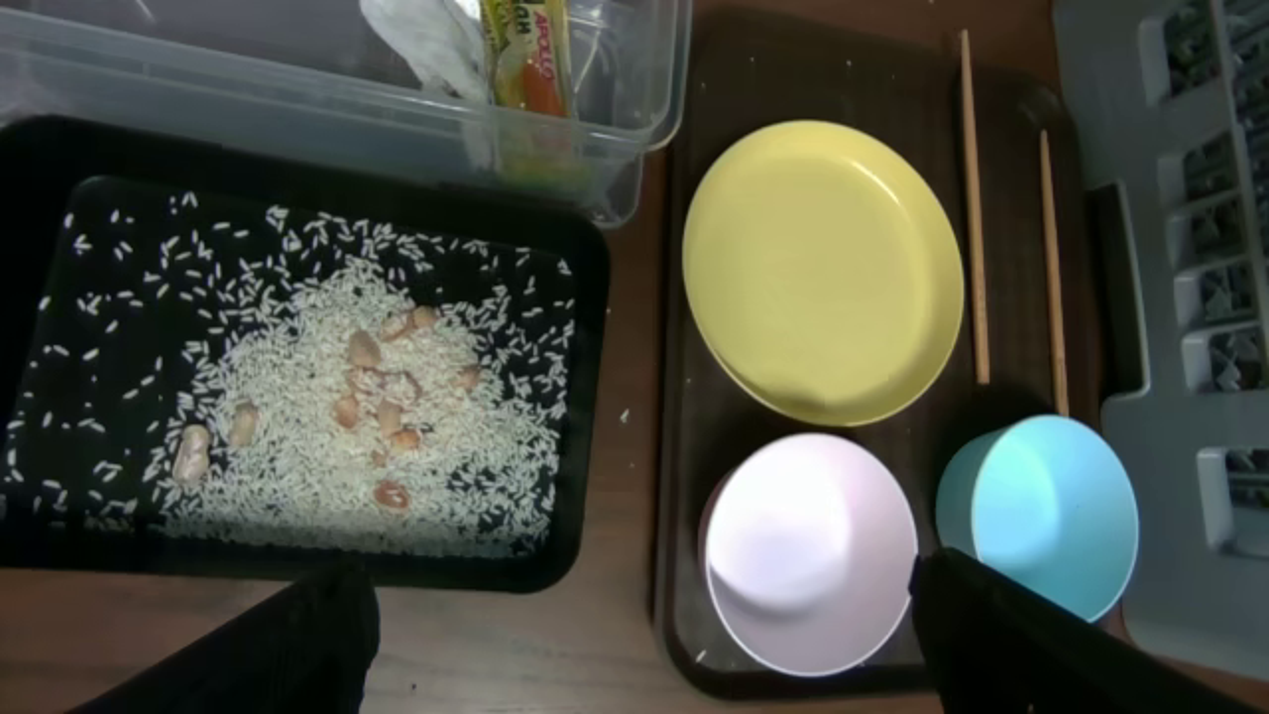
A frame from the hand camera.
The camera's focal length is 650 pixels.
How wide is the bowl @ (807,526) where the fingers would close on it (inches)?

around 4.4 inches

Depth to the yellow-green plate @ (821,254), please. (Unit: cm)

around 40.0 centimetres

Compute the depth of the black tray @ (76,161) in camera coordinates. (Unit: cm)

around 29.1 centimetres

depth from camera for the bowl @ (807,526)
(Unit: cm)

around 36.9 centimetres

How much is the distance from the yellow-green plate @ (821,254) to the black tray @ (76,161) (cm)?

around 38.7 centimetres

